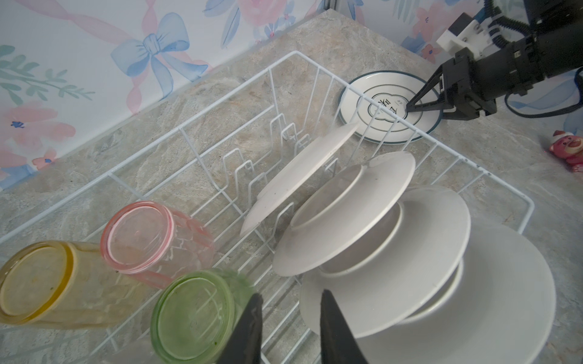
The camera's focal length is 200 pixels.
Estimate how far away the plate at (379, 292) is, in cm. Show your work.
Real size ≈ 15.0 cm
Edges: (314, 331), (466, 205)
Size in pixels = √((466 − 314)² + (331 − 205)²) = 197 px
Distance = focal length × real size ÷ size in pixels = 200 × 15.0 ÷ 197 = 15.2 cm
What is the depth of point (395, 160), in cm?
18.4
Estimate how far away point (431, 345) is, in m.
0.139
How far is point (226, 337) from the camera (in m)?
0.155
